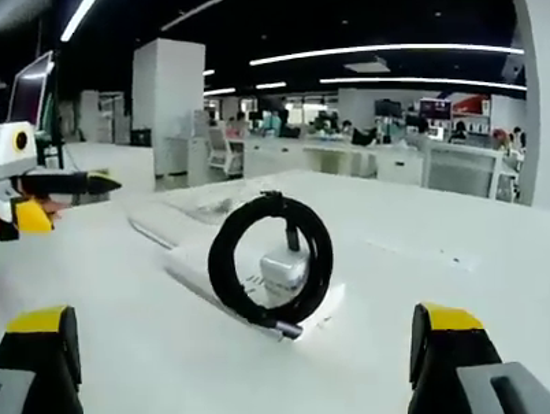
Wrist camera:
The surface at 262,67 vs the surface at 405,34, which is nearer the lens?
The surface at 405,34
Checking: how far is the surface at 80,294 from my camera right now?
10.9 in
Report the depth value at the surface at 62,342.
2.7 in
Relative to the camera, is the surface at 491,166 nearer than the surface at 256,255? Reply YES or NO.
NO
depth of the surface at 372,337
9.9 in
From the surface at 62,342, how far is the surface at 256,255?
11.6 in
